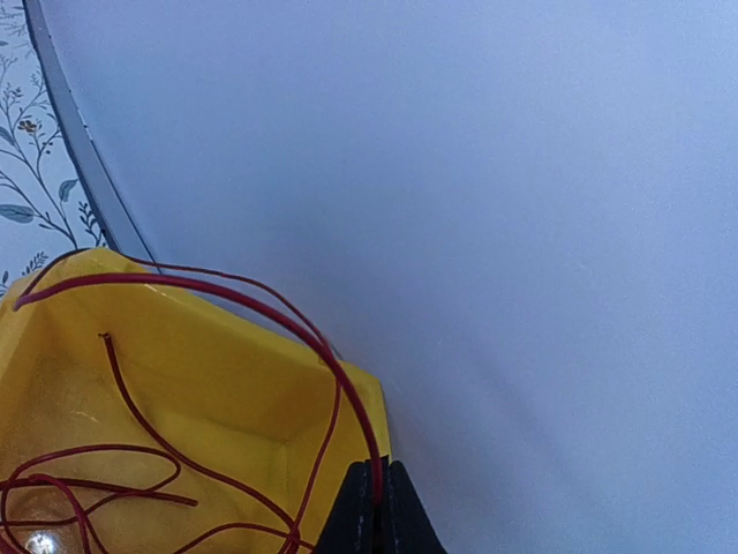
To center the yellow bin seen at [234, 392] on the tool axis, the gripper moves 2.5 in left and 1.4 in down.
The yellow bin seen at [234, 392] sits 3.9 in from the gripper's fingertips.
